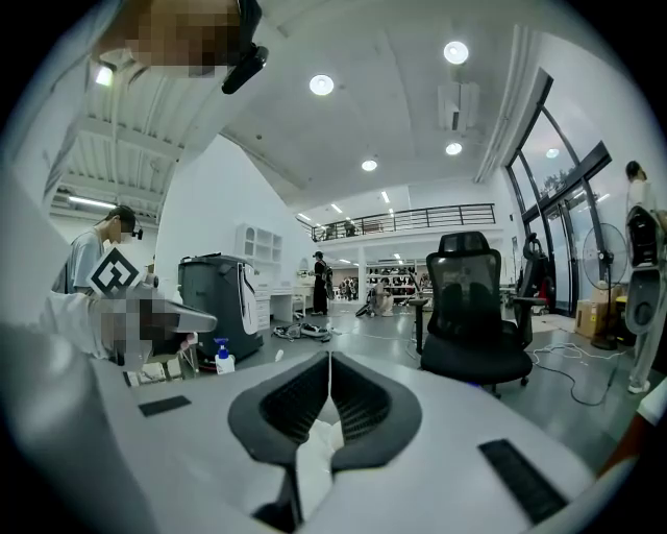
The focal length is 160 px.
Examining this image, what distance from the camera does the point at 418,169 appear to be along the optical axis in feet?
16.654

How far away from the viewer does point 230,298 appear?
1.305m

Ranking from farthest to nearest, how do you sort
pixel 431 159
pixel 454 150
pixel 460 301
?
pixel 431 159, pixel 454 150, pixel 460 301

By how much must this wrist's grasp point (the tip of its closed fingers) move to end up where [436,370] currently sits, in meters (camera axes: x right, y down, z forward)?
(0.440, 0.365, 0.425)

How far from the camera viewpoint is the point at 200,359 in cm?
102.9

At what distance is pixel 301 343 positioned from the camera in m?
1.934

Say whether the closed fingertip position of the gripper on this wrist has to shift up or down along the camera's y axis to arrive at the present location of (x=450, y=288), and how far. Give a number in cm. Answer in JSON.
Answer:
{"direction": "down", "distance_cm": 5.5}

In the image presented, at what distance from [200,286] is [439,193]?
750.4cm

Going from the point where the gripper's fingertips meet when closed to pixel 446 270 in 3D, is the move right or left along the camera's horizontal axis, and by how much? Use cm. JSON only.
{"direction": "right", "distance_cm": 77.4}

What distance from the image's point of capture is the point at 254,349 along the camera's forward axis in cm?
153.1

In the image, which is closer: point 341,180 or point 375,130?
point 375,130

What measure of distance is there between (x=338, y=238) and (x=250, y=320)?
537.7cm

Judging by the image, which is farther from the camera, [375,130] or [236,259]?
[375,130]

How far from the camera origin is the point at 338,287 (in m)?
6.900

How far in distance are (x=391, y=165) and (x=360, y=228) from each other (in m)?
2.866

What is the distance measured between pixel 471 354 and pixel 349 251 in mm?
6033

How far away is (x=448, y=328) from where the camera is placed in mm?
829

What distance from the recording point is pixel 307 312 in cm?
404.7

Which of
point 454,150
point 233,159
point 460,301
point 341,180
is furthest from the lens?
point 341,180

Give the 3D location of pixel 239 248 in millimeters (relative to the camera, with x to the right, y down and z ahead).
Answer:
(-1676, -412, 2530)

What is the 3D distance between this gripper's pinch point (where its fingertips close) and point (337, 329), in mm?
2730

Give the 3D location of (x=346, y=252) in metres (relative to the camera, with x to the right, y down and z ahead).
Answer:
(0.543, -0.804, 6.601)

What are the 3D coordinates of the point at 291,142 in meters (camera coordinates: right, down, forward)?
(-1.455, -4.448, 4.405)

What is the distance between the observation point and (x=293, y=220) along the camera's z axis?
3962 mm

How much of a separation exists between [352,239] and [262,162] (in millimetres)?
4699

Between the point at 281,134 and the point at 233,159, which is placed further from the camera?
the point at 281,134

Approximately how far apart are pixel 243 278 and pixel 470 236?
6.533ft
